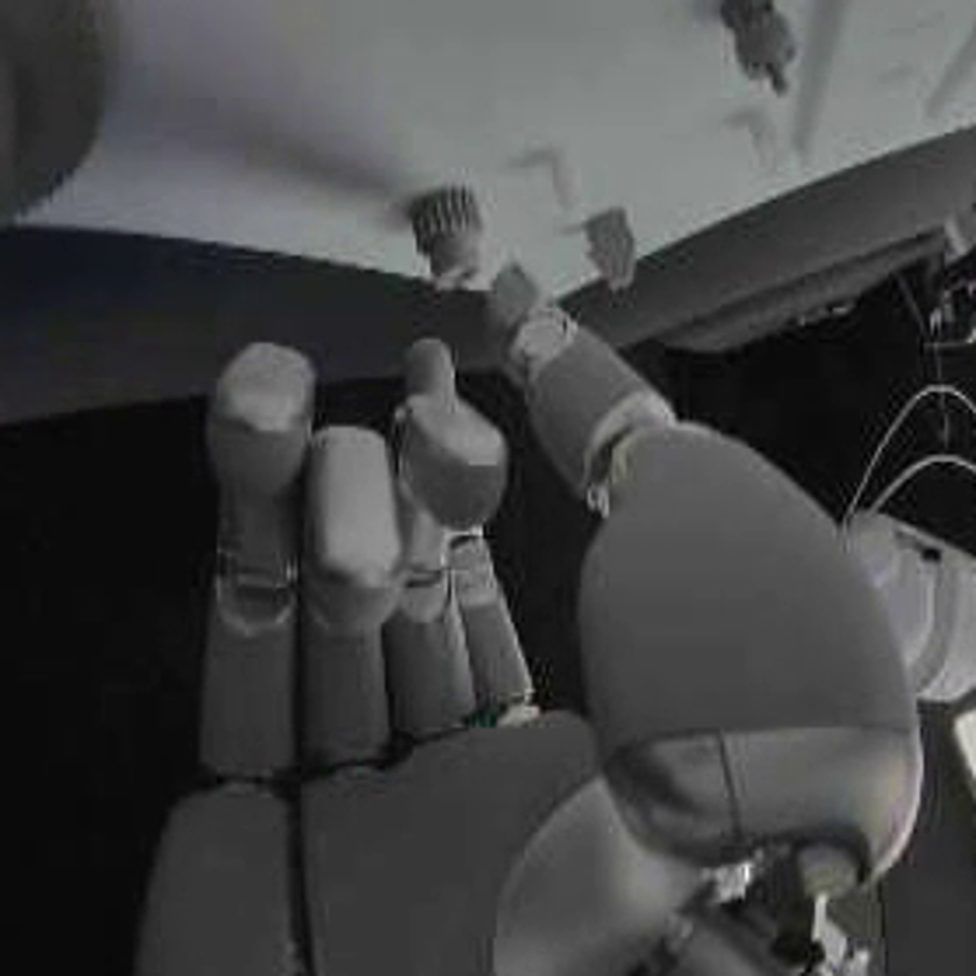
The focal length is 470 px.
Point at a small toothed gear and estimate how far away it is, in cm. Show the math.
Pixel: (446, 222)
Endpoints: (418, 248), (481, 227)
Span in the image = √((481 - 418)² + (248 - 227)²) = 66 px
Physical span ≈ 2.0 cm
Depth = focal length · physical span / span in the image = 470 · 2.0 / 66 = 14.2 cm
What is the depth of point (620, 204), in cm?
19.1
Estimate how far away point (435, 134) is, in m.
0.108
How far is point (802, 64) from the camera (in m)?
0.114
